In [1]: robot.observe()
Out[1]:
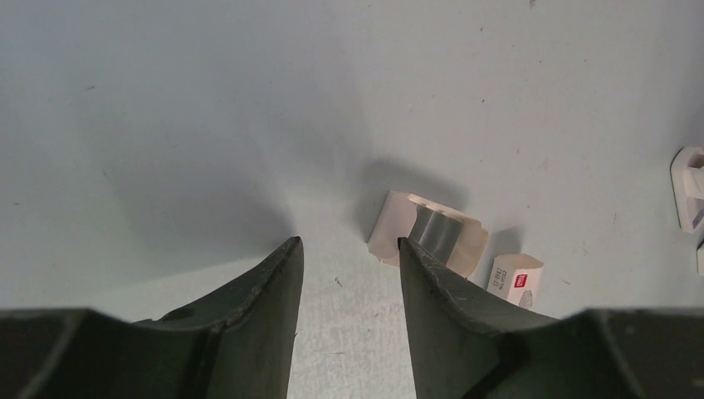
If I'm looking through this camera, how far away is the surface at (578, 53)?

8.1 inches.

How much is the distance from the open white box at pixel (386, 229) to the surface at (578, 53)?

6.2 inches.

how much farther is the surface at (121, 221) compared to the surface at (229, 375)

2.3 inches.

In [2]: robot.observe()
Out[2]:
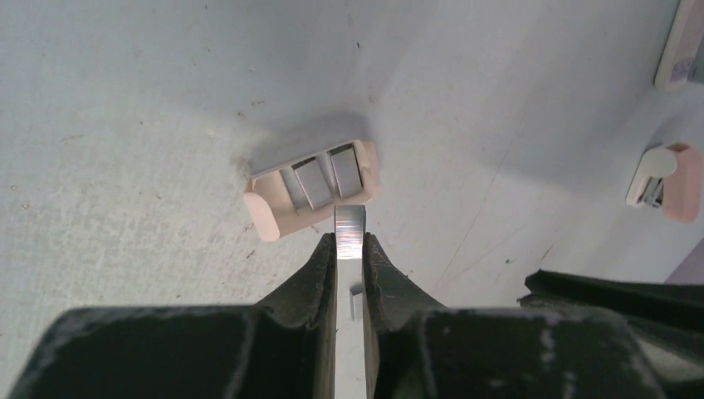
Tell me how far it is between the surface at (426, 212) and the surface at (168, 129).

6.1 inches.

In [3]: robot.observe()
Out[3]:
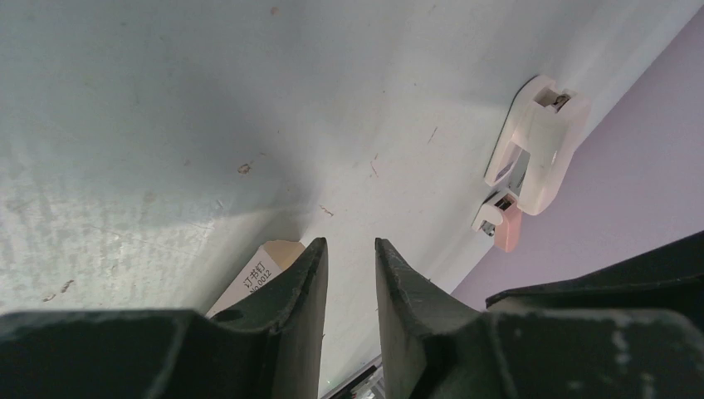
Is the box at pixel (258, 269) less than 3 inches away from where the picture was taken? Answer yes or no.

No.

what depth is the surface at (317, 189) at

5.7 inches.

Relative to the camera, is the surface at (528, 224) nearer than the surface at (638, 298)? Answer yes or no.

No.

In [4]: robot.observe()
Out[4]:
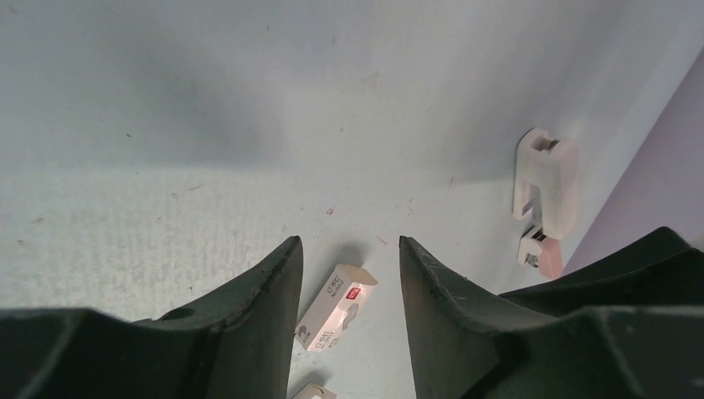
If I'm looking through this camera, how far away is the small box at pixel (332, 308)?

8.5 inches.

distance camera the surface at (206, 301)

3.2 inches.

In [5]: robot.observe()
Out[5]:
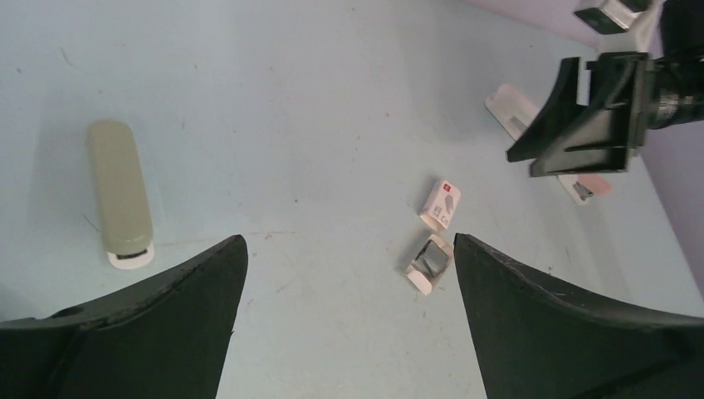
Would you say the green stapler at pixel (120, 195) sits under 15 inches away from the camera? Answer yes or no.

Yes.

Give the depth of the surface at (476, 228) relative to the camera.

17.1 inches.

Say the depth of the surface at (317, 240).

13.4 inches.

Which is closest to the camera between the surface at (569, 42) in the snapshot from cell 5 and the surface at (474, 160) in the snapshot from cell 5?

The surface at (474, 160) in the snapshot from cell 5.

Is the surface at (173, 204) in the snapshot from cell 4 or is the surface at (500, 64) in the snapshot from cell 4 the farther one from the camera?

The surface at (500, 64) in the snapshot from cell 4.

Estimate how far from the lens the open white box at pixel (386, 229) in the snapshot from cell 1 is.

6.5 inches.

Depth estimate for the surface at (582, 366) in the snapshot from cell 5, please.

2.6 inches.

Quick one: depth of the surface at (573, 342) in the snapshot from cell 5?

2.7 inches.

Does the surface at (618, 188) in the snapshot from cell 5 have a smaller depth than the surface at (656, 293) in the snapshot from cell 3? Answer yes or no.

No.

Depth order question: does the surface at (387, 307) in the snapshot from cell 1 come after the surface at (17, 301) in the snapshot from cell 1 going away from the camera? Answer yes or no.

Yes.

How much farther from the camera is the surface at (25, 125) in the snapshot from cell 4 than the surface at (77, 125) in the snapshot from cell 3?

1.1 inches.

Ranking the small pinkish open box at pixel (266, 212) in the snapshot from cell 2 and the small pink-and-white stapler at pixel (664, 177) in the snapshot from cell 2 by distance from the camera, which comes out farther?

The small pink-and-white stapler.

